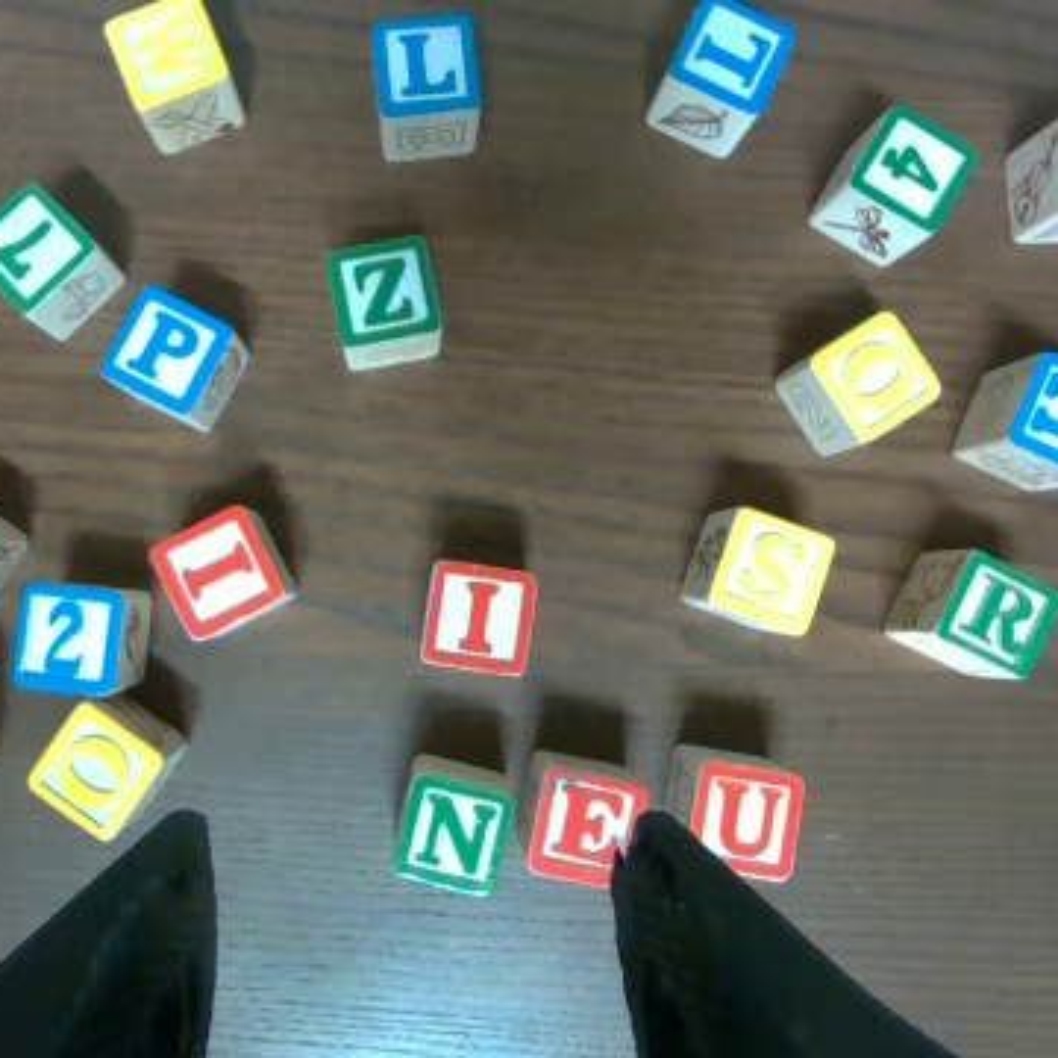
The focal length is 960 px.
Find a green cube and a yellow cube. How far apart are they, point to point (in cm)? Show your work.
Green cube: pixel (386, 298), depth ≈ 27.8 cm
Yellow cube: pixel (113, 753), depth ≈ 27.0 cm
Difference across the image ≈ 15.2 cm
Depth difference = 27.8 − 27.0 = 0.8 cm
Distance = √(difference across the image² + depth difference²) = √(15.2² + 0.8²) = 15.2 cm
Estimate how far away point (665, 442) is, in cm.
30.5
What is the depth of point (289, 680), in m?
0.302
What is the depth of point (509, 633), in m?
0.272
